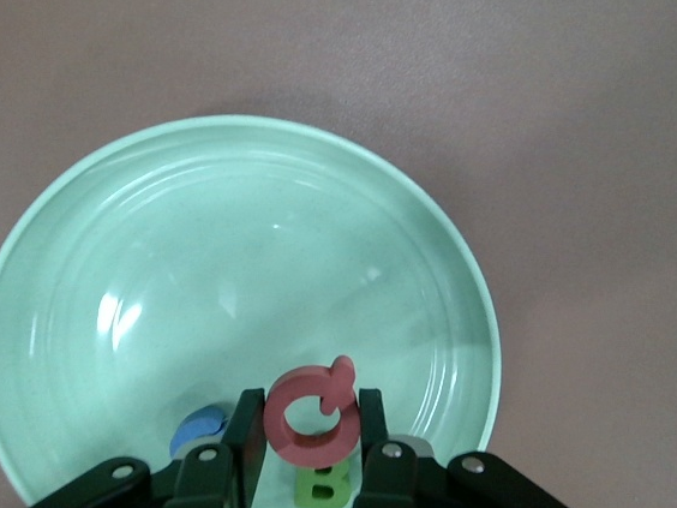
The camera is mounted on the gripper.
measured distance the mint green plate near (195, 267) to the red letter near (306, 422) (millimetres) ... 84
far object the spot at (187, 148) vs the red letter near (306, 422) ... red letter near (306, 422)
the mint green plate near (195, 267) depth estimate (millimetres) ... 191
